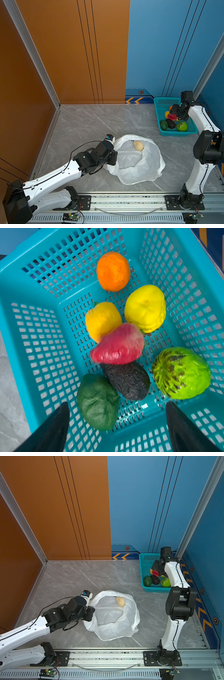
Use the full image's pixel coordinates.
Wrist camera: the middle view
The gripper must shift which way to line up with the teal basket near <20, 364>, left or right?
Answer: Left.
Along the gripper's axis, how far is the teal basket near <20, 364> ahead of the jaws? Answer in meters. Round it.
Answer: About 0.07 m.
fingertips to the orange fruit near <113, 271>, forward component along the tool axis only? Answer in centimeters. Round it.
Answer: About 16 cm.
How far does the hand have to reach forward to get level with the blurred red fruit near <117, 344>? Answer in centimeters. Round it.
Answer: About 6 cm.
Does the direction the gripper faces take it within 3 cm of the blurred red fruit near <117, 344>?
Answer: Yes.
